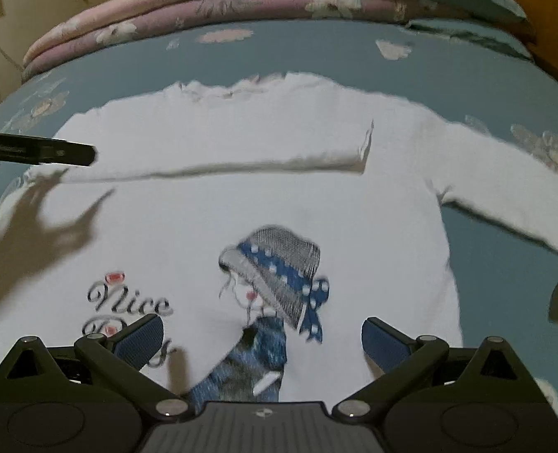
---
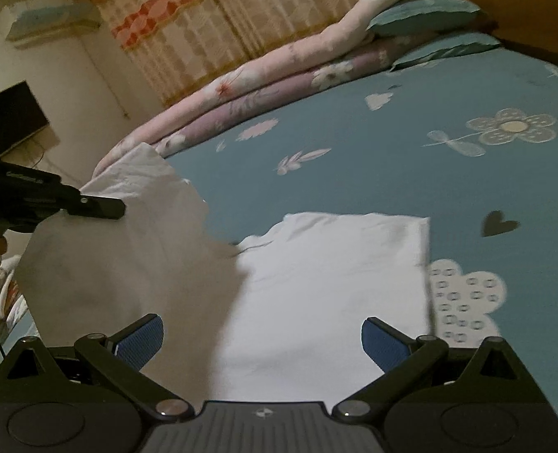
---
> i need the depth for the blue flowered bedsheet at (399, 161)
17.1 inches
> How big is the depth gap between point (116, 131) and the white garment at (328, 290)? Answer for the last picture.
91.8 inches
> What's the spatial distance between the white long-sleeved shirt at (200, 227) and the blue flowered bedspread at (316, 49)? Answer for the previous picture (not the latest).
18.1 inches
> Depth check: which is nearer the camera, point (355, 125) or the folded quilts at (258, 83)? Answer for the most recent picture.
point (355, 125)
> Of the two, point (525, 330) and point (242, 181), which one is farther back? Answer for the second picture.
point (242, 181)
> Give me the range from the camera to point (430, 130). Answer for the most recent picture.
18.6 inches
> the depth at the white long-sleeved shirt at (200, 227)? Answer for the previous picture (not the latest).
8.5 inches
